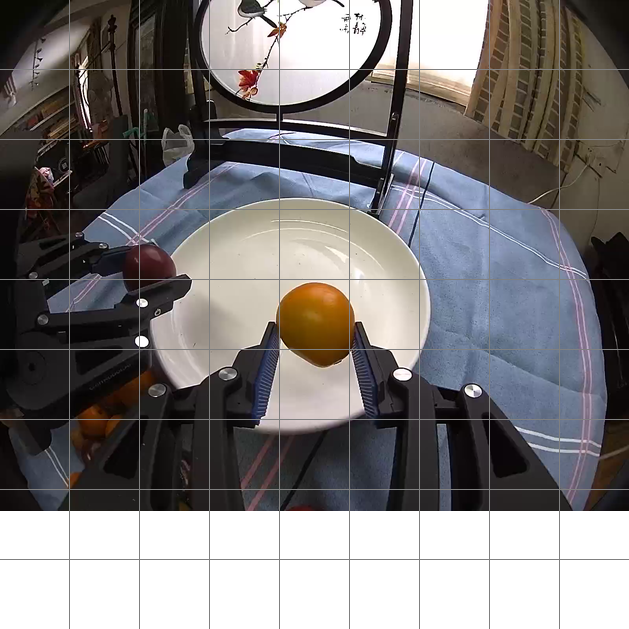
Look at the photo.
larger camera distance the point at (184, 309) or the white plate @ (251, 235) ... The white plate @ (251, 235).
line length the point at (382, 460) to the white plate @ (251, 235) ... 264 mm.
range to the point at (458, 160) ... 781 mm.
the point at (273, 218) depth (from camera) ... 288 mm.
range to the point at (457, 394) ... 65 mm.
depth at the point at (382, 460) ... 132 mm.
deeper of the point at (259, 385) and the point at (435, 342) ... The point at (435, 342).
